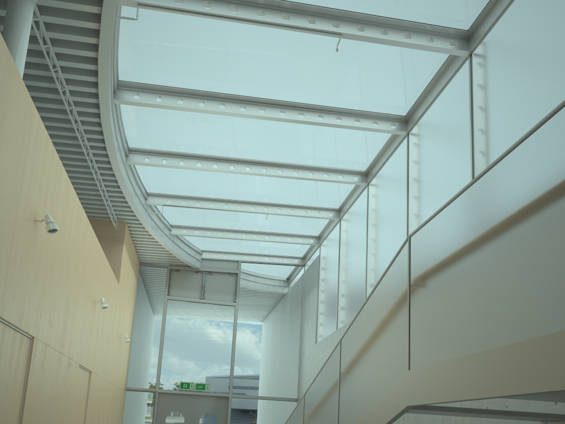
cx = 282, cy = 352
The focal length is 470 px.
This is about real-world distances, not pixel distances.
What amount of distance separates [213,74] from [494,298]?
5732 millimetres

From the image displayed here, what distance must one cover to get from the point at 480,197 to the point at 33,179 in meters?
4.13

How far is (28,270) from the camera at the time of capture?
4.65 metres

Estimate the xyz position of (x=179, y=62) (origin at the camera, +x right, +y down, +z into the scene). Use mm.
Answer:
(-1366, -3831, 6189)

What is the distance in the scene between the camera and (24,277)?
454cm

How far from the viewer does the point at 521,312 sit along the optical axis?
2.20 m

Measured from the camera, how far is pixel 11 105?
12.9 ft

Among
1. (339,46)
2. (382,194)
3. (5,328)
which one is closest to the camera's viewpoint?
(5,328)

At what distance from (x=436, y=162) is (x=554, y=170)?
487 centimetres

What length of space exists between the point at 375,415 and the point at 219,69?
208 inches

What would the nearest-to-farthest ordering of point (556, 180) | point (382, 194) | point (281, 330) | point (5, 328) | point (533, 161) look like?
point (556, 180)
point (533, 161)
point (5, 328)
point (382, 194)
point (281, 330)

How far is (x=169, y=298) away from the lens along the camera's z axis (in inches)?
516

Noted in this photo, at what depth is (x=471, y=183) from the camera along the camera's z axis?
8.83 feet

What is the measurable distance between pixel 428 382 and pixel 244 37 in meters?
5.16

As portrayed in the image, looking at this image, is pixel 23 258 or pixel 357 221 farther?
pixel 357 221

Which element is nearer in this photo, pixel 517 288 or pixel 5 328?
pixel 517 288

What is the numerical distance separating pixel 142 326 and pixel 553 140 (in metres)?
11.9

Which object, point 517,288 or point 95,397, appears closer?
point 517,288

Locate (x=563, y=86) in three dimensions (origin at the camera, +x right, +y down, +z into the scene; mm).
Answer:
(2533, -2400, 4231)

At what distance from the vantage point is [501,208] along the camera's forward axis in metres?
2.41

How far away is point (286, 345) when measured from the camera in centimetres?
1361

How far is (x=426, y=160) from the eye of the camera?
6.78 metres

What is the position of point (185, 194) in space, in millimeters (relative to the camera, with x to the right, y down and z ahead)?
(-2078, -3366, 10004)
